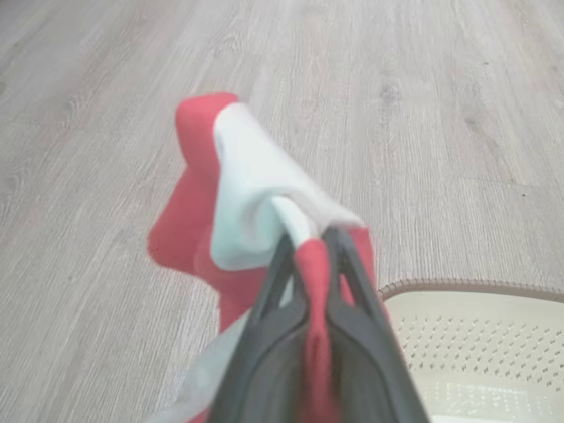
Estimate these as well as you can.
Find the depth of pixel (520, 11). 130.3 cm.
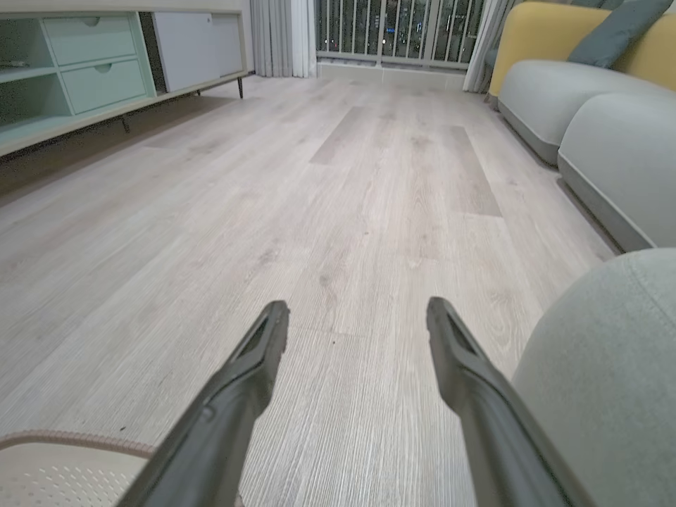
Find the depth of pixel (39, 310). 73.7 cm.
